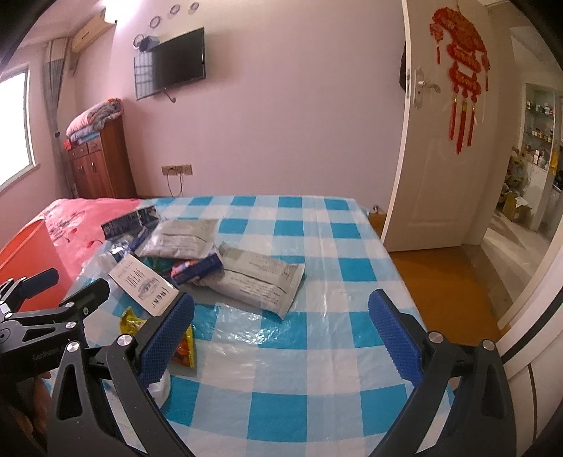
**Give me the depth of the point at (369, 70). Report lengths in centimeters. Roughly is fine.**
Roughly 96 cm from the viewpoint.

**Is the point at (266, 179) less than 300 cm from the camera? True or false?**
true

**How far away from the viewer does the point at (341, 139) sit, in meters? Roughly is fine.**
I'd say 1.27 m.

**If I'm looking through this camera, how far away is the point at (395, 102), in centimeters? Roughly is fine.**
The point at (395, 102) sits about 104 cm away.

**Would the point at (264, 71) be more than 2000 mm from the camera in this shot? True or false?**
false

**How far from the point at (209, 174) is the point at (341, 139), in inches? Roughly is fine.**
Estimated: 40 in.

